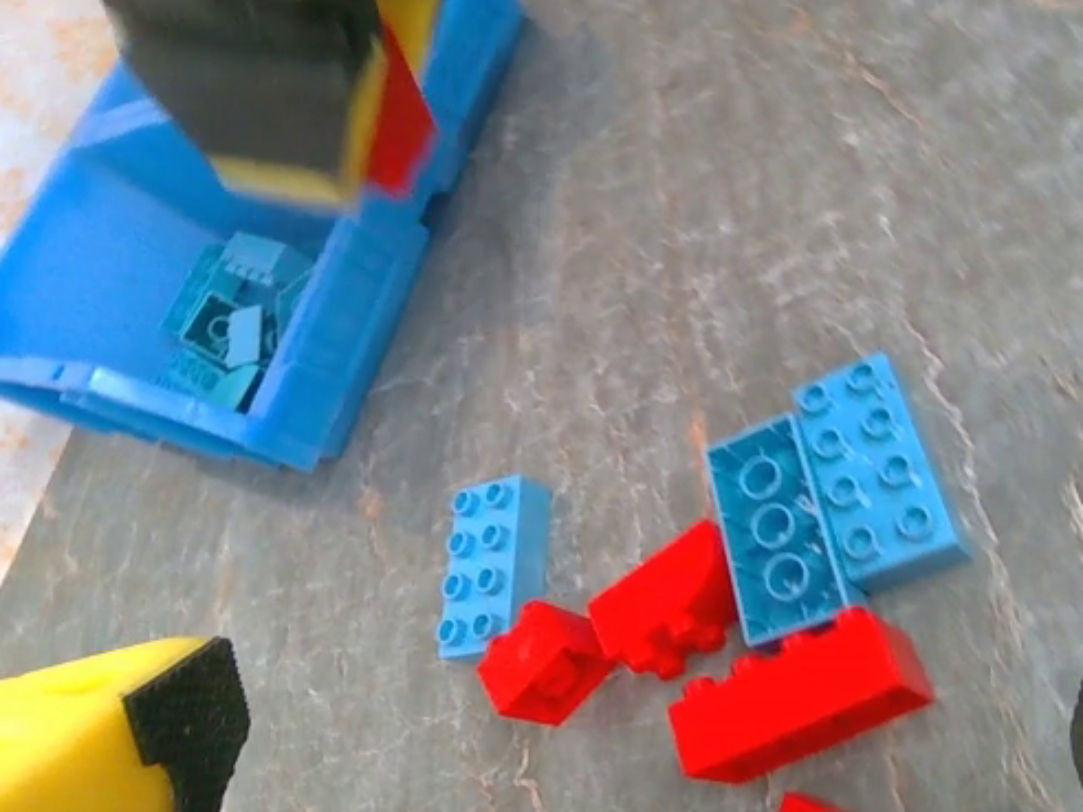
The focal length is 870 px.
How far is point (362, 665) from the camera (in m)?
0.350
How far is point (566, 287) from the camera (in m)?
0.383
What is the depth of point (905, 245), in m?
0.298
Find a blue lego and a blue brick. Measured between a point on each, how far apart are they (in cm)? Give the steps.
Blue lego: pixel (496, 544), depth ≈ 30.8 cm
Blue brick: pixel (892, 533), depth ≈ 23.6 cm
Gap in the image plane ≈ 12.2 cm
Depth gap = 30.8 − 23.6 = 7.2 cm
Distance = √(gap in the image plane² + depth gap²) = √(12.2² + 7.2²) = 14.2 cm
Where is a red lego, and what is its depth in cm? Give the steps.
Position in the image: (844, 678)
Edges: (678, 747), (913, 646)
Size in pixels = √((913 − 678)² + (747 − 646)²) = 256 px
Physical size ≈ 6.8 cm
Distance from the camera = focal length × physical size / size in pixels = 870 × 6.8 / 256 = 23.1 cm
